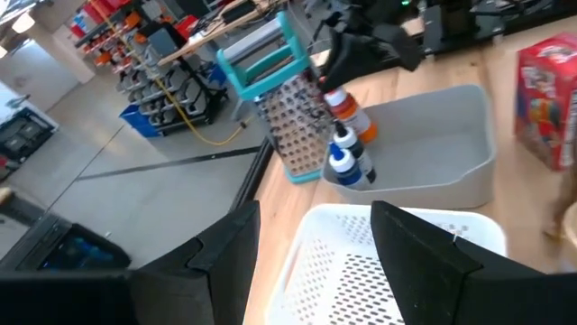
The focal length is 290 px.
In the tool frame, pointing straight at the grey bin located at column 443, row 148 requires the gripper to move down.
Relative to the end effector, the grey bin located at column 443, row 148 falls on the right.
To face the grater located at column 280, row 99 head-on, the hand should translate 2.6 centimetres to the left and 0.0 centimetres up.
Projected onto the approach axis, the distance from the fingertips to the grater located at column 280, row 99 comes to 33.3 centimetres.
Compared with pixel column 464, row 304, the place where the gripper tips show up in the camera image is higher.
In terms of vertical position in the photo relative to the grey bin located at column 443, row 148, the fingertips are further down.
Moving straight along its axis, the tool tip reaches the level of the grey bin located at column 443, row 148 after 30.2 centimetres.
